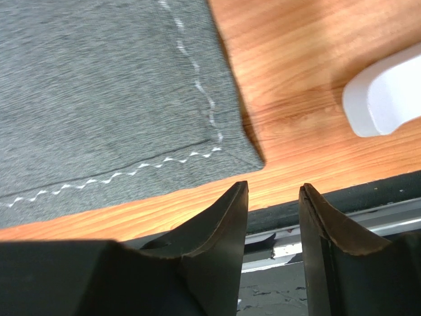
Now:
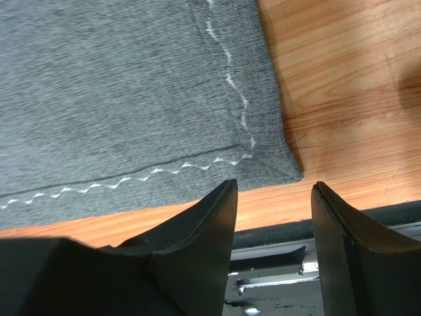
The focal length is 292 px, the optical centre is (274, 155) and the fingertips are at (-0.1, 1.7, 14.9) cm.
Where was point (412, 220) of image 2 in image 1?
[367, 206]
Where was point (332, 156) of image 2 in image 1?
[287, 147]
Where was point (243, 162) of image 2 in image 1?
[214, 154]
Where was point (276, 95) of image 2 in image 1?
[235, 96]
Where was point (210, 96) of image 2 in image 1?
[183, 100]
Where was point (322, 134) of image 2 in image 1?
[276, 128]
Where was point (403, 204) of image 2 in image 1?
[352, 188]
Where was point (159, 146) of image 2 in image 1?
[144, 144]
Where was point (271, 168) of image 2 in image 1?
[236, 158]
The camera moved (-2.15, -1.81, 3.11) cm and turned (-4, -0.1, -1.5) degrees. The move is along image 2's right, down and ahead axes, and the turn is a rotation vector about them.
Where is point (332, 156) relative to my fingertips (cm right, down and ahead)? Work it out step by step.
In image 1: (287, 147)
Lens distortion: small
With the camera's turn undone = (287, 147) rotated by (4, 0.1, 1.5) degrees = (288, 127)
Shift in x = 288 - 332 = -44 px
Pixels from centre = 288 - 274 = 14 px
Depth = (focal length * move right - pixels from centre * move ahead) / shift = (292 * (-2.15) - 14 * 3.11) / (-44) = (-627.8 - 43.54) / (-44) = -671.34 / (-44) = 15.3 cm
Right of the camera = (x - centre x) * depth / focal length = (332 - 274) * 15.3 / 292 = 3.0 cm
Down from the camera = (y - centre y) * depth / focal length = (156 - 155) * 15.3 / 292 = 0.1 cm
From the fingertips = (right, down, depth) - fingertips = (3.0, 0.1, 15.3) - (-0.1, 1.7, 14.9) = (3.1, -1.6, 0.4) cm
Between the fingers? no
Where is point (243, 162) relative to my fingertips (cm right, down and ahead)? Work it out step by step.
In image 1: (214, 154)
Lens distortion: small
With the camera's turn undone = (214, 154) rotated by (4, 0.1, 1.5) degrees = (215, 132)
Shift in y = 132 - 162 = -30 px
Pixels from centre = 132 - 155 = -23 px
Depth = (focal length * move down - pixels from centre * move ahead) / shift = (292 * (-1.81) - (-23) * 3.11) / (-30) = (-528.52 - (-71.53)) / (-30) = -456.99 / (-30) = 15.2 cm
Right of the camera = (x - centre x) * depth / focal length = (243 - 274) * 15.2 / 292 = -1.6 cm
Down from the camera = (y - centre y) * depth / focal length = (162 - 155) * 15.2 / 292 = 0.4 cm
From the fingertips = (right, down, depth) - fingertips = (-1.6, 0.4, 15.2) - (-0.1, 1.7, 14.9) = (-1.5, -1.3, 0.3) cm
Between the fingers? maybe
